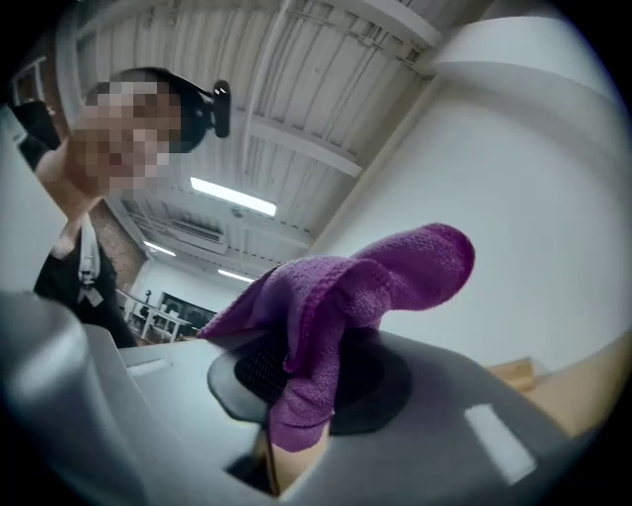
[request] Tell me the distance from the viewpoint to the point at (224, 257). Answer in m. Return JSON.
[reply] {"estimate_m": 3.49}
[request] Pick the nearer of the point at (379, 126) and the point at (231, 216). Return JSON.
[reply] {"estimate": "point at (379, 126)"}
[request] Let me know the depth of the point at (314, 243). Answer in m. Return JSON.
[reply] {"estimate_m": 2.48}
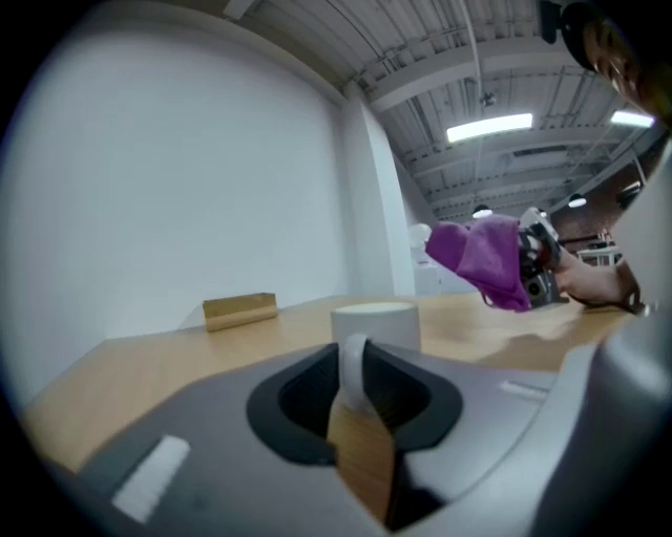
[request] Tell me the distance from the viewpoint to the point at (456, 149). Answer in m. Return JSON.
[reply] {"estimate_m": 1.99}
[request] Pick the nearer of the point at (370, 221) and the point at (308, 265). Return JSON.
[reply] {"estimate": "point at (308, 265)"}
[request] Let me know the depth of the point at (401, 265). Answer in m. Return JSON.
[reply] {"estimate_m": 1.06}
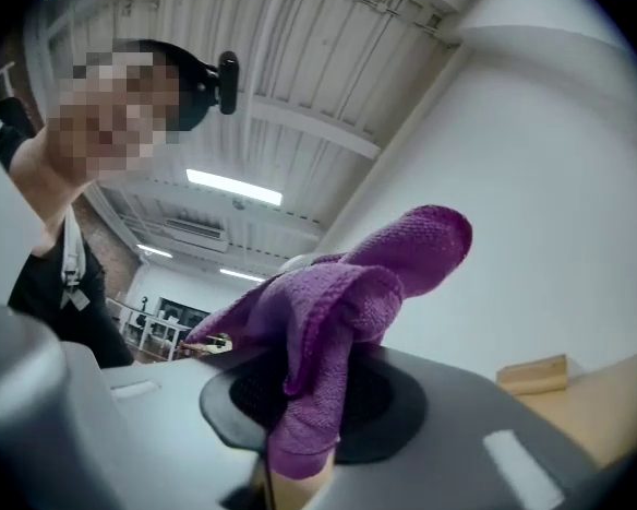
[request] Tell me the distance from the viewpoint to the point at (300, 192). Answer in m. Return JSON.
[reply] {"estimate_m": 2.23}
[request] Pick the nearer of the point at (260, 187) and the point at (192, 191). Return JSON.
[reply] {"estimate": "point at (260, 187)"}
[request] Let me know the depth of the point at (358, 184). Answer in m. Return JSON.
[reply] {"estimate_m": 1.68}
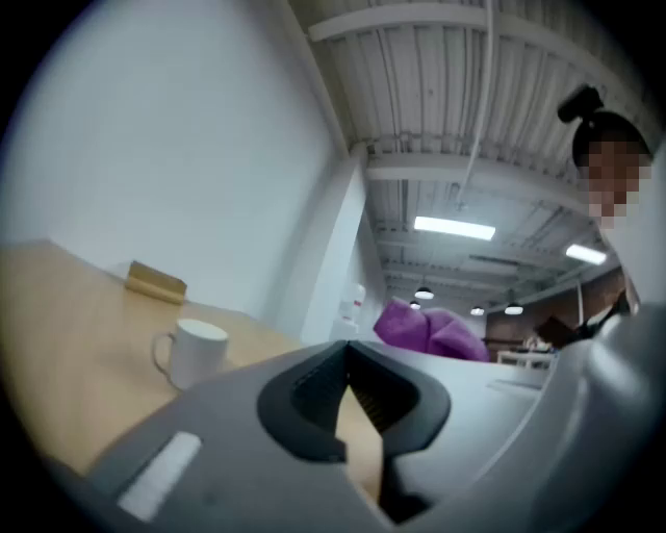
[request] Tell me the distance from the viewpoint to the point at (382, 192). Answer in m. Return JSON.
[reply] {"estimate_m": 2.25}
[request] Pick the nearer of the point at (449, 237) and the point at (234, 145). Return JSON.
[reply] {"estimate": "point at (234, 145)"}
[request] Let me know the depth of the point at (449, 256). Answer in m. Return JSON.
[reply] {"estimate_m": 3.18}
